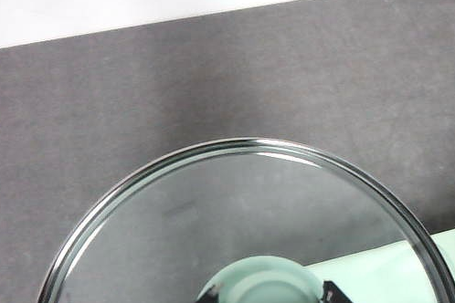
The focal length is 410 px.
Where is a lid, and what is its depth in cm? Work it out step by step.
Pixel: (96, 297)
Opposite edges: (47, 275), (450, 278)
Size in the image = √((450 - 47)² + (278 - 275)²) = 403 px
True size ≈ 15.1 cm
Distance from the camera = focal length · true size / size in the image = 410 · 15.1 / 403 = 15.4 cm
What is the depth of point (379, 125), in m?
0.451
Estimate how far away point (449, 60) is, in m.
0.486
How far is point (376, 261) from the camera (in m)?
0.177
